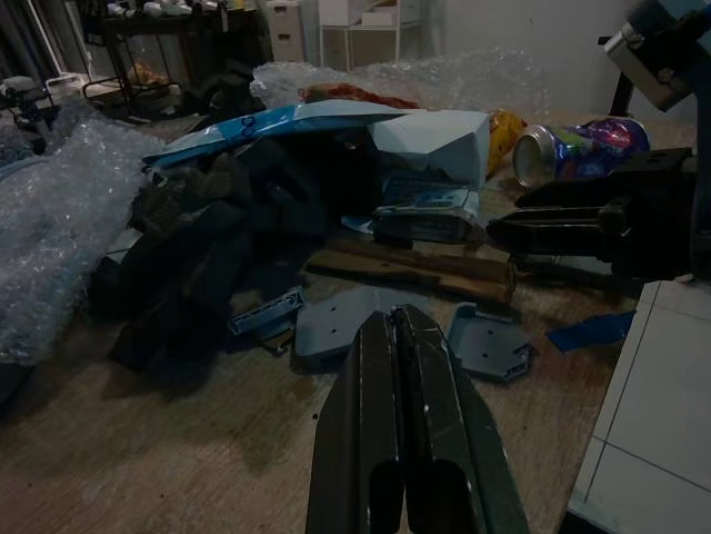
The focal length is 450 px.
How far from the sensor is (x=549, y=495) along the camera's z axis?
0.180m

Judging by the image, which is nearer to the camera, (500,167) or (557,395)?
(557,395)

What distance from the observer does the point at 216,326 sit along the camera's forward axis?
9.82 inches

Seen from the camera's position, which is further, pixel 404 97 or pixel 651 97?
pixel 404 97

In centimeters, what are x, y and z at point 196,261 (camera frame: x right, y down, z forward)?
(-8.1, -0.2, 22.7)

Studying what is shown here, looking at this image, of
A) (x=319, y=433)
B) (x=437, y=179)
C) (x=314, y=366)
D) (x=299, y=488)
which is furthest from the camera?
(x=437, y=179)

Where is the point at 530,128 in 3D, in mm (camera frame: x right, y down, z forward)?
(149, -121, 400)

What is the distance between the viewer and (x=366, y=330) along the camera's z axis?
0.328 feet

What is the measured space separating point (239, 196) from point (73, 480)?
15.3 centimetres

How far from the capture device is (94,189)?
255mm

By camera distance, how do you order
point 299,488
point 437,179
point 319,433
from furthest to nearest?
point 437,179 > point 299,488 > point 319,433

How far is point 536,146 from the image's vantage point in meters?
0.391

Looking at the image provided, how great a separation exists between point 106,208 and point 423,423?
0.240 metres

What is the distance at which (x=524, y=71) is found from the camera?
0.436m

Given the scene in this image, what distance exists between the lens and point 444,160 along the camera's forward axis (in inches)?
14.59

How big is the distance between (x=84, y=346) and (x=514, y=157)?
1.200ft

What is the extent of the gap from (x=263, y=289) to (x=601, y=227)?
0.203m

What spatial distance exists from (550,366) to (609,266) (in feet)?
0.346

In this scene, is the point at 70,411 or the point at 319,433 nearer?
the point at 319,433

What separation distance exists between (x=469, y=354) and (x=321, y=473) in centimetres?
17.7

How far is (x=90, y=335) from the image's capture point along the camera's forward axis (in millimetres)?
267

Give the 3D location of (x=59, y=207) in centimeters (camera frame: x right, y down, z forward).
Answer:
(-16.4, -3.2, 24.8)

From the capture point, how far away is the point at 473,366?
0.232 meters
